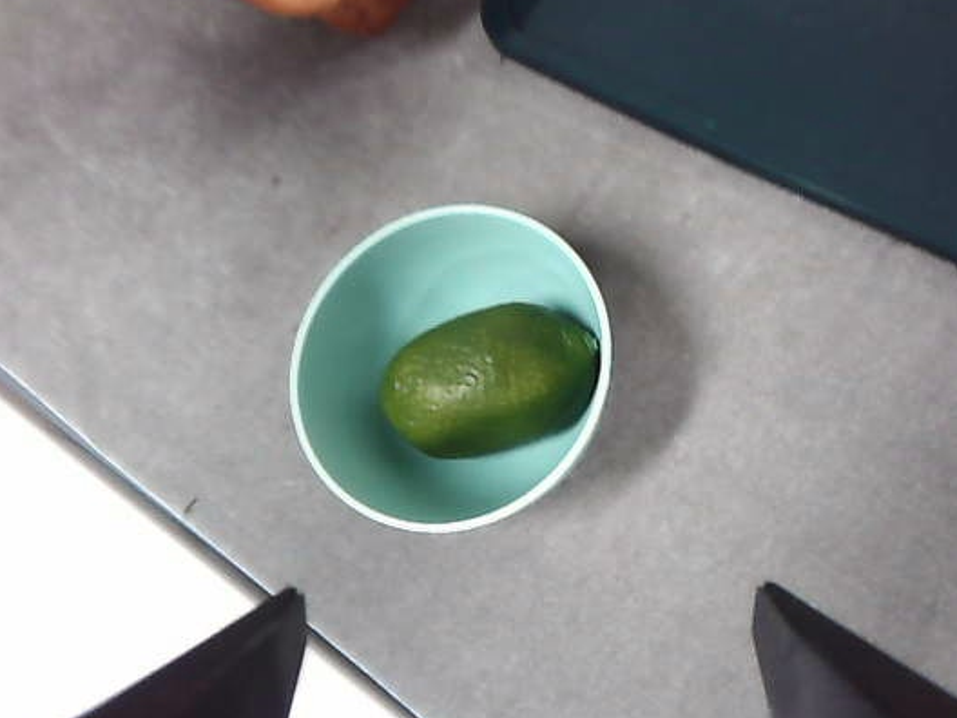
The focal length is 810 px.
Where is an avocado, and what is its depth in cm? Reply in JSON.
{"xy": [486, 379], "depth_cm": 28.5}
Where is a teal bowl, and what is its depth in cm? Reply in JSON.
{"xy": [327, 439], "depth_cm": 29.8}
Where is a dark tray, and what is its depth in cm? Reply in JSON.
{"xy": [840, 93], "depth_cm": 32.4}
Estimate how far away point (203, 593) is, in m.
0.355
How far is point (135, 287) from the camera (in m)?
0.401
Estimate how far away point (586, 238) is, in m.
0.344
